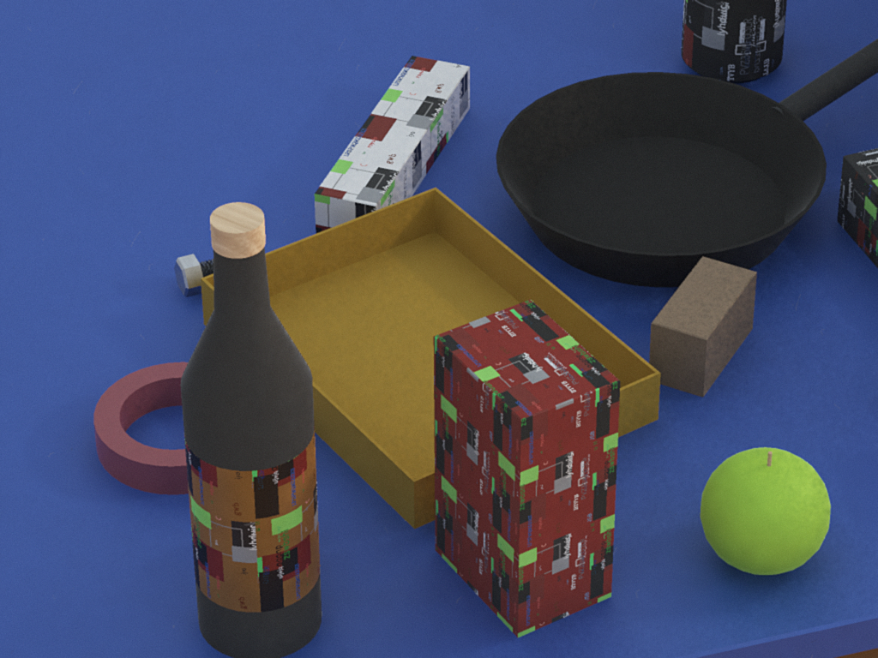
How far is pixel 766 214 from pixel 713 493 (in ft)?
1.27

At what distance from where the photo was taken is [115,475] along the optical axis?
1886mm

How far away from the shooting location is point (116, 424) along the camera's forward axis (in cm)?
189.4

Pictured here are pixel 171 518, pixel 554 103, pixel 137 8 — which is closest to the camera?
pixel 171 518

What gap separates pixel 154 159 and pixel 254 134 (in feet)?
0.27

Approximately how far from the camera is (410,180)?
213.1 centimetres

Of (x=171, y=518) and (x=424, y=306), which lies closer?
(x=171, y=518)

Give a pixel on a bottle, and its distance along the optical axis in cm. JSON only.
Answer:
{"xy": [250, 459], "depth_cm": 165.5}

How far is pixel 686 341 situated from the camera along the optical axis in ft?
6.33

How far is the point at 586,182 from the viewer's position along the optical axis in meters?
2.15

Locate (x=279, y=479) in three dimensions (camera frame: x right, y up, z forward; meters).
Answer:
(-0.092, -0.087, 1.670)

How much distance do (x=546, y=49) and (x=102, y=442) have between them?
1.981 ft

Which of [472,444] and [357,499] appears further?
[357,499]

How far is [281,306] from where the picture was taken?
203.2 centimetres

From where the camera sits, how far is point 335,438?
1900 mm

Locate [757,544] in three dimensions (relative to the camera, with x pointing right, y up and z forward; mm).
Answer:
(195, -132, 1766)

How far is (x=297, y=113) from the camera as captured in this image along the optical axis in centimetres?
223.6

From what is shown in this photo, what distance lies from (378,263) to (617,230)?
0.582 feet
